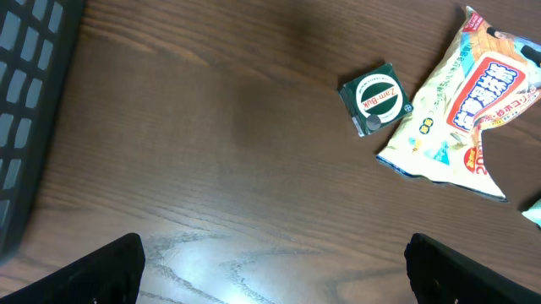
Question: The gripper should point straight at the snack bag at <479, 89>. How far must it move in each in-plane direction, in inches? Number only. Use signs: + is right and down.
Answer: +8.5, -0.2

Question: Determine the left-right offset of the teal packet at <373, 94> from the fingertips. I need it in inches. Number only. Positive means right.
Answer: +4.4

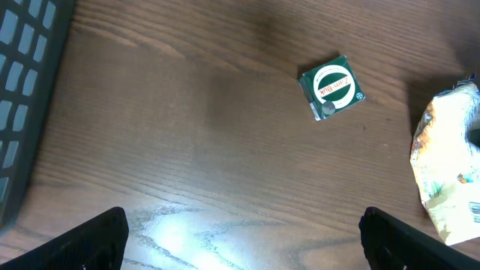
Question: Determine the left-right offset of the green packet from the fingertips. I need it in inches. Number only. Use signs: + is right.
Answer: +4.3

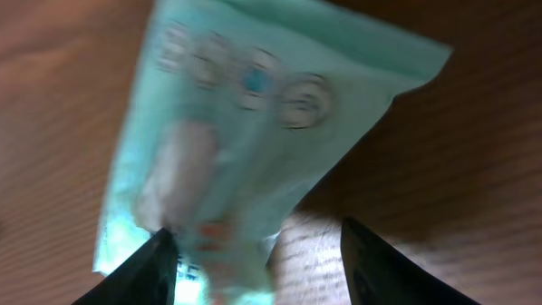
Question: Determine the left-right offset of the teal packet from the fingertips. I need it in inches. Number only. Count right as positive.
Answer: +0.3

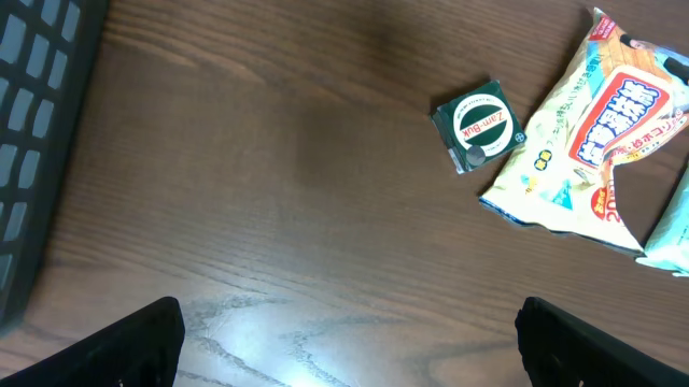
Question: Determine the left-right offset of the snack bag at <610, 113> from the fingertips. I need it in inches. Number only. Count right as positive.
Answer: +8.5

